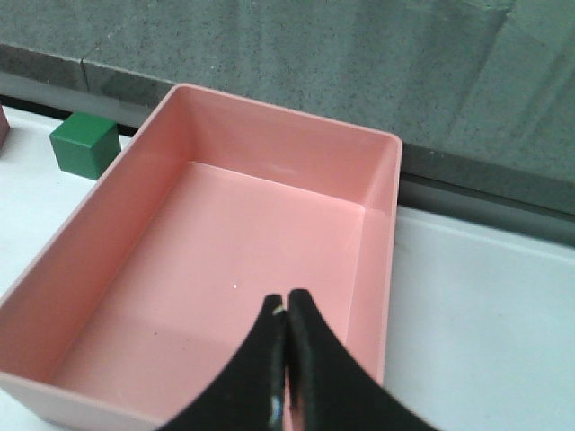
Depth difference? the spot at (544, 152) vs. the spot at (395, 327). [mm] approx. 63 mm
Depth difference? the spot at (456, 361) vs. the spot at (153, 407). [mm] approx. 69 mm
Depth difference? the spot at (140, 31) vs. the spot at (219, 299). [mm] approx. 129 mm
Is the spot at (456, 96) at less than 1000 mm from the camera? yes
